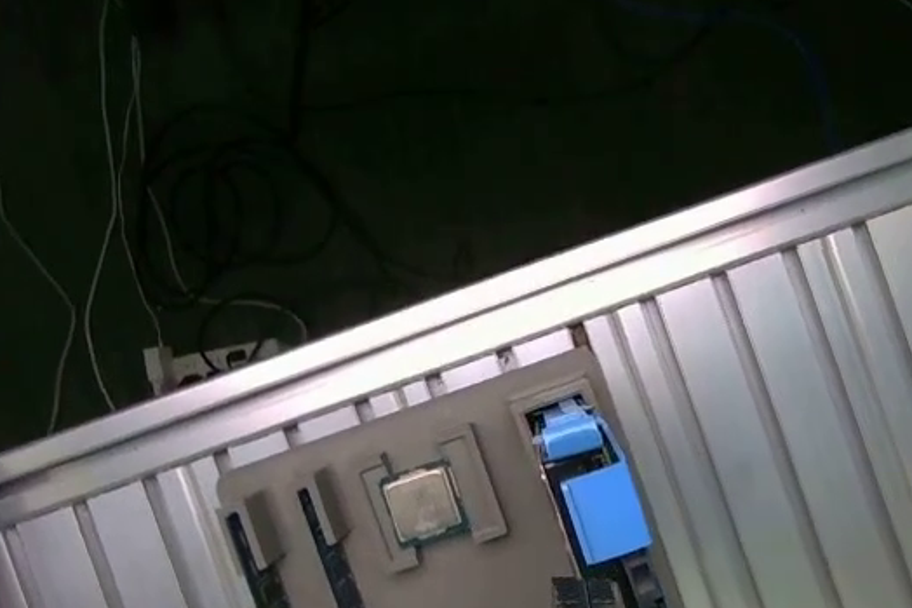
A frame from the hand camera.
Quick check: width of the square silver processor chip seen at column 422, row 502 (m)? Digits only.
0.033

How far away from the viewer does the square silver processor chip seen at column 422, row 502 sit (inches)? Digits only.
13.4

